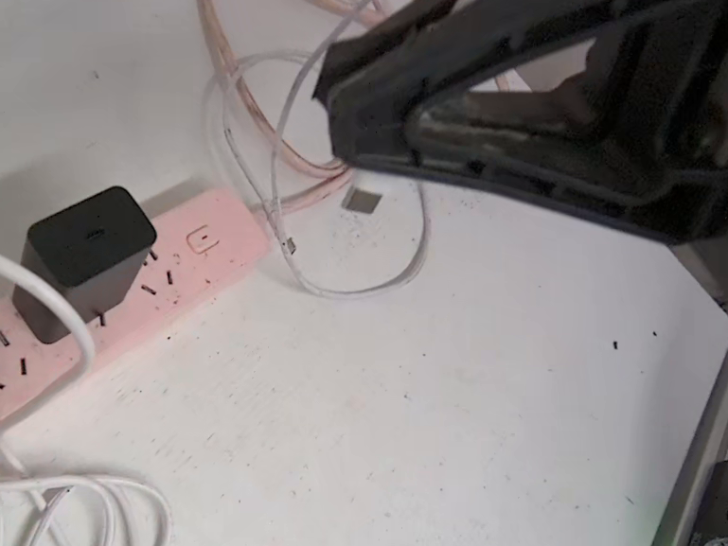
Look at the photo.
Q1. Estimate how far from the lens pixel (211, 267) is. Tell me briefly.
A1. Close to 31.9 centimeters.

Q2. Tell me how far into the scene pixel (677, 26) sits, measured from the camera. Tell me briefly.
A2. The depth is 13.9 centimeters.

Q3. Estimate the extra distance from the camera to pixel (511, 485) compared with pixel (334, 433). Tell me briefly.
A3. Something like 6.0 centimeters.

